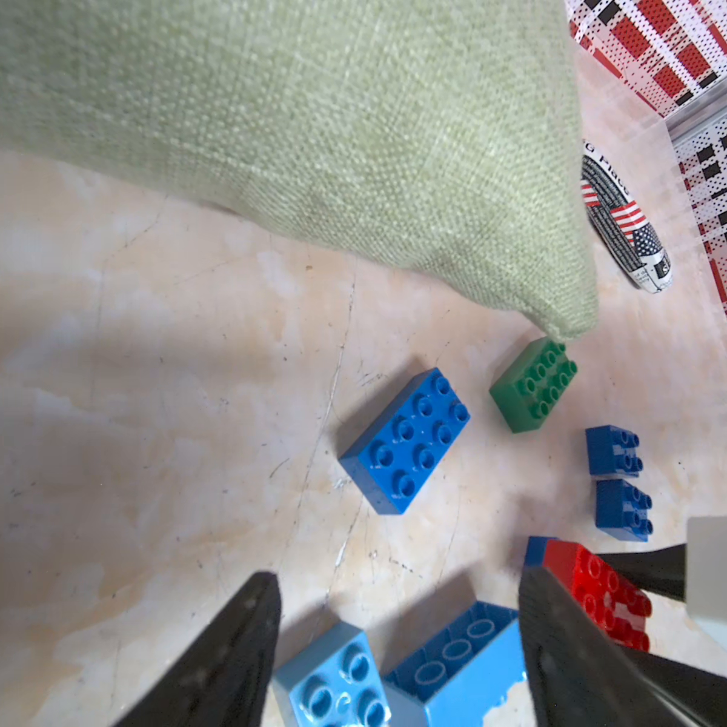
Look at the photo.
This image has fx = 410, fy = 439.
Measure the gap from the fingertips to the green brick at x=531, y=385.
~17.7 centimetres
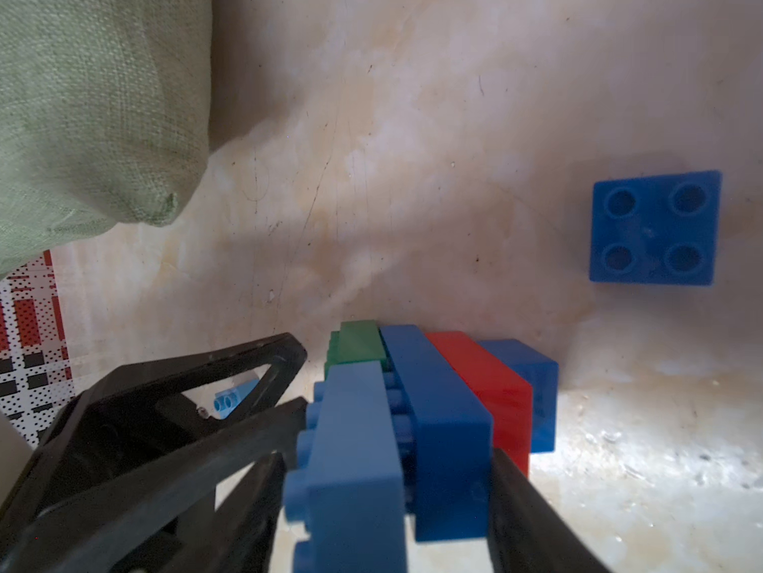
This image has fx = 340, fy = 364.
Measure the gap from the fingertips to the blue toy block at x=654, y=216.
~11.3 centimetres
